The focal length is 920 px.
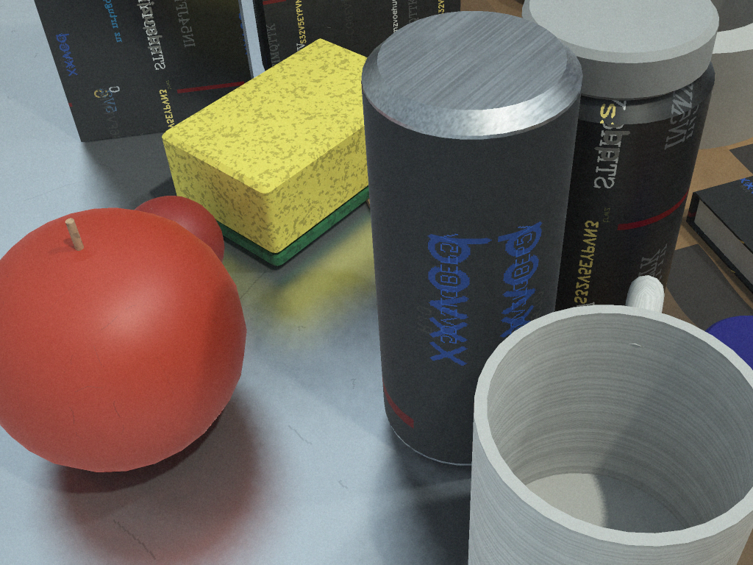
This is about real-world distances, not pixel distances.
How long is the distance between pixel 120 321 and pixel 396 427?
9.5 cm

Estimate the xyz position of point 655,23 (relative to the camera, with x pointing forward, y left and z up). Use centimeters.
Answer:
(25.7, -7.8, 7.3)

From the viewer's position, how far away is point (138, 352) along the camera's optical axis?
10.07 inches

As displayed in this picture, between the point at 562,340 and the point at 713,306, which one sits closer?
the point at 562,340

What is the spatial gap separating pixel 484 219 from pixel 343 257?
158mm

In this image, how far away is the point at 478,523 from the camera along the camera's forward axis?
0.761 ft

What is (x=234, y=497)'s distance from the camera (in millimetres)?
294

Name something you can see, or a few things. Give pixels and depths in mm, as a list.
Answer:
- sponge (279, 152): 355 mm

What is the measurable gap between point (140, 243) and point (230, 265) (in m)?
0.103

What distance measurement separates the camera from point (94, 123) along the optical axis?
43.4 cm

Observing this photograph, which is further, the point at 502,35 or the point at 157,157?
the point at 157,157

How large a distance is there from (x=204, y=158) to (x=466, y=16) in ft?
0.504

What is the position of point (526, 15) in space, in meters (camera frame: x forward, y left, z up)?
(0.266, -0.043, 0.077)

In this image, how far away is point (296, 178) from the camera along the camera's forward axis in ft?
1.147

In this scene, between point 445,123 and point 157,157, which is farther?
point 157,157

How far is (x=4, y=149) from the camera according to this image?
17.31 inches

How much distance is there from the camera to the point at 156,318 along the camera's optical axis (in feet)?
0.852

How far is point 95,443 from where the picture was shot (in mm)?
263
